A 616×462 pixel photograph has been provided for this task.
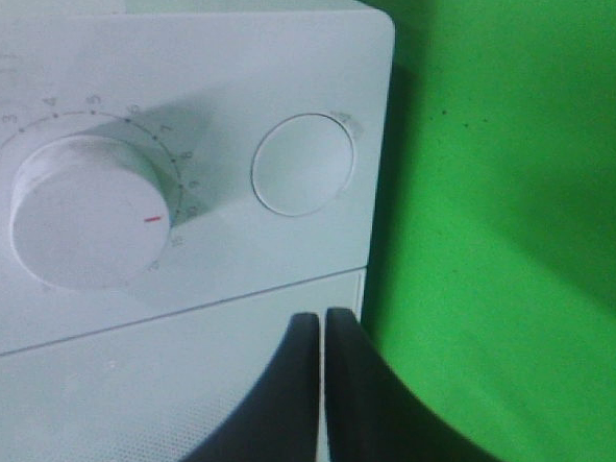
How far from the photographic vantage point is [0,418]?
17.3 centimetres

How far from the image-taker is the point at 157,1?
5.56 inches

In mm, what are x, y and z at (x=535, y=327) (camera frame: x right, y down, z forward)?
(60, 26, 141)

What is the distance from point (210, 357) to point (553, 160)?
0.130 m

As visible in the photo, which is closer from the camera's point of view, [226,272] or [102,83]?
[102,83]

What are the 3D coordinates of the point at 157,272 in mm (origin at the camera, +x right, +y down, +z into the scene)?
(-46, 13, 161)

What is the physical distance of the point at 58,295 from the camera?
0.153 metres

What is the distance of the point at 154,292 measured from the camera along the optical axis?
6.48 inches

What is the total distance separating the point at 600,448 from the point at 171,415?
0.142m

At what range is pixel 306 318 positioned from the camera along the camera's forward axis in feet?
0.375

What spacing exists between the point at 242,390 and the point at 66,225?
10.7 cm

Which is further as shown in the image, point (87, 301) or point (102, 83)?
point (87, 301)

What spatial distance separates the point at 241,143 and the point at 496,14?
3.01 inches

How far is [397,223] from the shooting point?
197 mm

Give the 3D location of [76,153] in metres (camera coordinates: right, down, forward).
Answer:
(-0.055, -0.018, 0.124)

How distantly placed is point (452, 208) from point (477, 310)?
0.106ft

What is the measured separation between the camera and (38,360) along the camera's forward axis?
0.539 ft

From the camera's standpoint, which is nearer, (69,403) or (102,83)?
(102,83)

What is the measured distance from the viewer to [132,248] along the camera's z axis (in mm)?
135

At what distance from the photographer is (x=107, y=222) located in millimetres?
129
